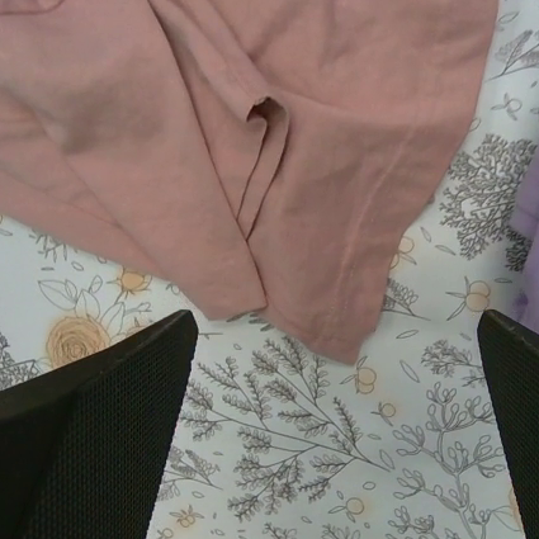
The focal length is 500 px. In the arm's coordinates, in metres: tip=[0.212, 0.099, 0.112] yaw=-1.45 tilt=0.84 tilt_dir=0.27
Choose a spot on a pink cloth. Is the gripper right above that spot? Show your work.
Pink cloth: pixel (233, 121)
Where the gripper would land: (371, 287)
Error right in the picture: about -0.055 m
Error up in the picture: about 0.075 m
Picture right, in the arm's axes = (cos(yaw), sin(yaw)) = (cos(-1.45), sin(-1.45)) = (0.121, -0.993)
Picture up, in the arm's axes = (-sin(yaw), cos(yaw)) = (0.993, 0.121)
Move = error right * picture right + error up * picture up = -0.055 * (0.121, -0.993) + 0.075 * (0.993, 0.121) = (0.068, 0.064) m
New position = tip + move = (0.212, 0.099) + (0.068, 0.064) = (0.280, 0.163) m
Length of the move = sqrt(0.068^2 + 0.064^2) = 0.093 m
Lined up (within 0.02 m)? 0.093 >= 0.02, so no
